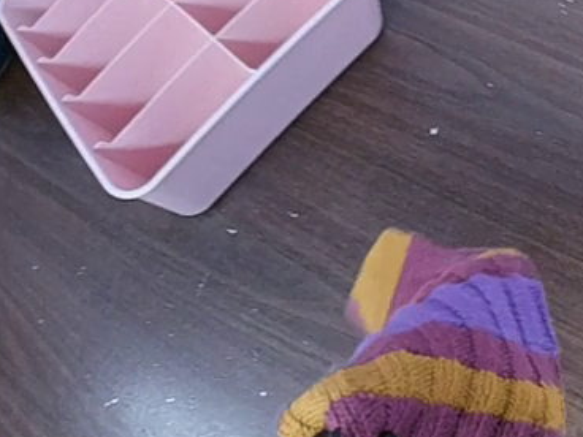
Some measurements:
Q1. the depth at the spot at (x=3, y=209)?
A1. 47.4 cm

Q2. Between the spot at (x=575, y=369) and the spot at (x=252, y=11), what's closest to the camera?
A2. the spot at (x=575, y=369)

Q3. Estimate the distance between the camera and the spot at (x=186, y=350).
A3. 37.6 cm

